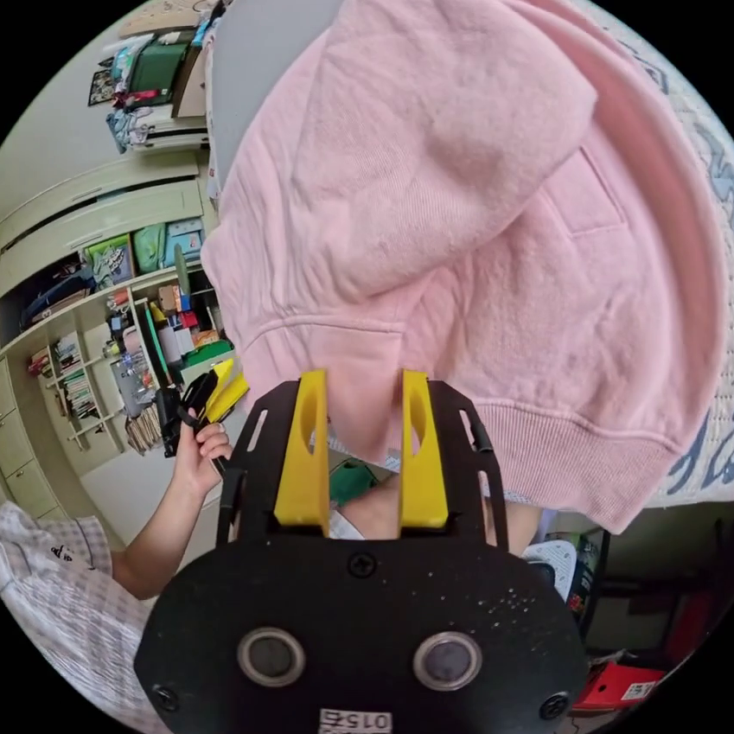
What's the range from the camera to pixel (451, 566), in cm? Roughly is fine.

I'd say 4 cm.

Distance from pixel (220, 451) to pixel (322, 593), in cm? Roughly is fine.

About 33 cm apart.

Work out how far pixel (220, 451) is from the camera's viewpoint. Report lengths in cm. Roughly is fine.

Close to 29 cm.

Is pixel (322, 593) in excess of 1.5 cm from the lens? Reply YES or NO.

YES

